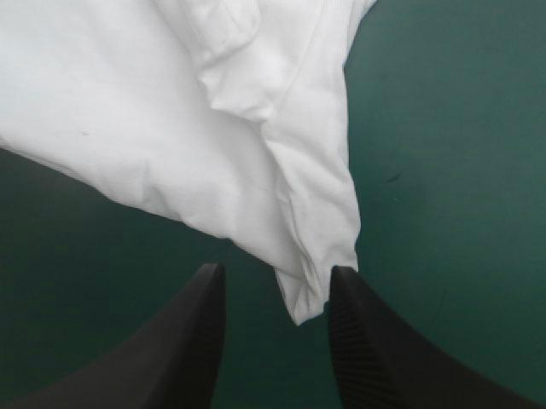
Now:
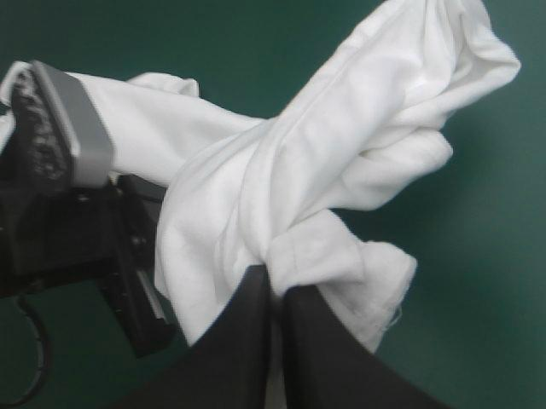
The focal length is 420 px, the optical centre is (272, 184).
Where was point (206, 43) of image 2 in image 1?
out of view
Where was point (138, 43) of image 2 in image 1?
out of view
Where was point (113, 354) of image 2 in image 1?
out of view
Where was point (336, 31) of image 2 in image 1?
out of view
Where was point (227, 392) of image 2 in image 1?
on the gripper
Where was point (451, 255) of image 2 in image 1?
out of view
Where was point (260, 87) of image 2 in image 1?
out of view
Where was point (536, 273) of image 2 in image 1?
out of view
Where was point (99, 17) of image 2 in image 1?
out of view
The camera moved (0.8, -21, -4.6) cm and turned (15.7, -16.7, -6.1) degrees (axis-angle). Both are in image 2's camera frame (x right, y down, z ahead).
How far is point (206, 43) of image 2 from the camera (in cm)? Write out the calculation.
In image 1: out of view, so can't triangulate
Depth by eye ≈ 34.8 cm
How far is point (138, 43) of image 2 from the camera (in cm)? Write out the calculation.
In image 1: out of view, so can't triangulate
Depth by eye ≈ 38.4 cm
